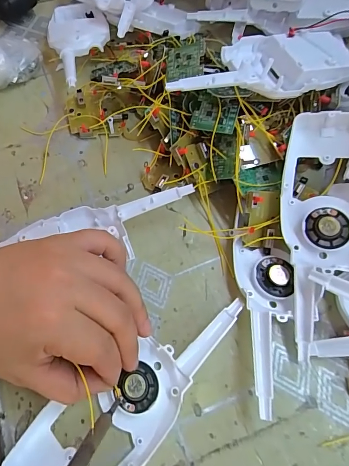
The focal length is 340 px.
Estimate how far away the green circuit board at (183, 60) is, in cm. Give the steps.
Edge pixels: (203, 39), (167, 82)
True span ≈ 4.9 cm
Apparent span = √((203 − 167)² + (82 − 39)²) = 56 px
Depth = focal length × true span / apparent span = 340 × 4.9 / 56 = 29.8 cm
